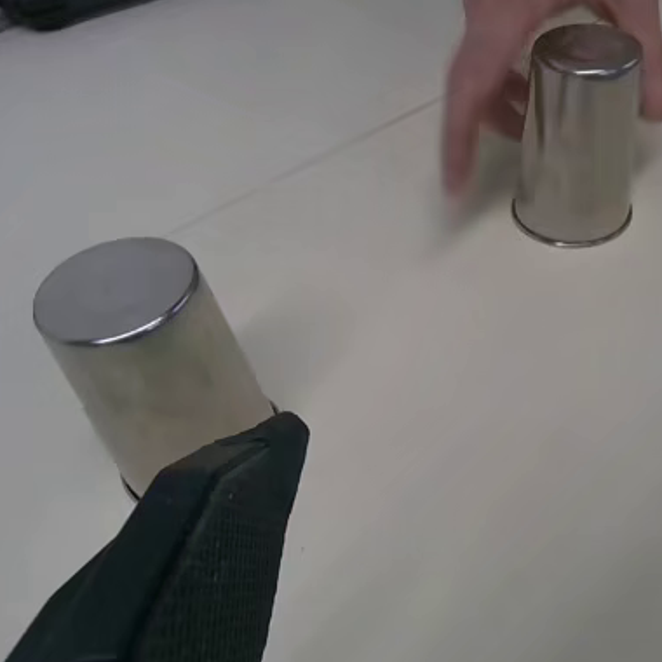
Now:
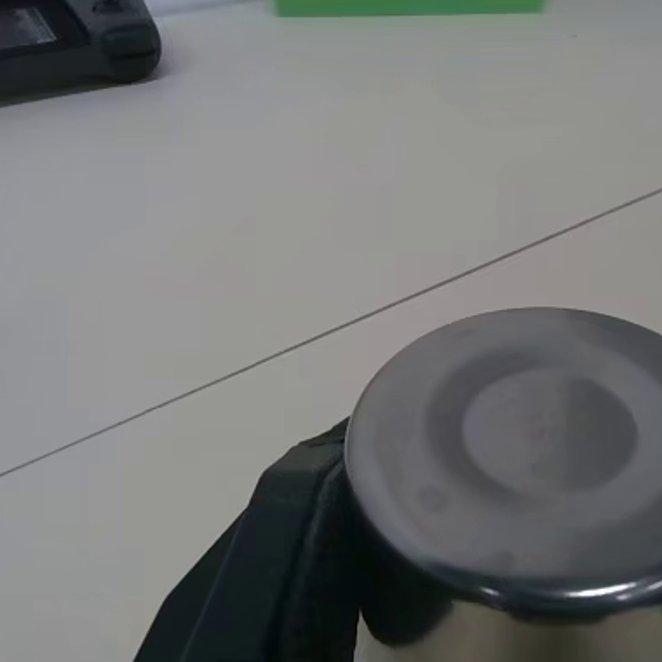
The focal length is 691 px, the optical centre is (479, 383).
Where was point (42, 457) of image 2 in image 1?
[330, 147]
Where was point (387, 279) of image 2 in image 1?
hidden
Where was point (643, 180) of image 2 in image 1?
hidden
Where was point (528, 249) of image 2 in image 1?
hidden
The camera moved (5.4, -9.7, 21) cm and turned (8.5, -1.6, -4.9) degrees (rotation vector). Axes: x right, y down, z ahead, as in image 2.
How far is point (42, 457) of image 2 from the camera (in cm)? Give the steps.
Match in image 1: (330, 147)
Lens distortion: small
With the camera's turn undone = (330, 147) rotated by (-8.5, 1.6, 4.9) degrees = (371, 247)
Disparity in x = 371 - 42 = 329 px
Pixels from centre = 371 - 479 = -108 px
Depth = (focal length × move right - pixels from centre × move ahead) / disparity = (691 × 5.4 - (-108) × 21) / 329 = (3731.4 - (-2268)) / 329 = 5999.4 / 329 = 18.2 cm
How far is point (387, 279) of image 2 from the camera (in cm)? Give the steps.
Match in image 1: hidden, so can't triangulate
Depth ≈ 24.3 cm
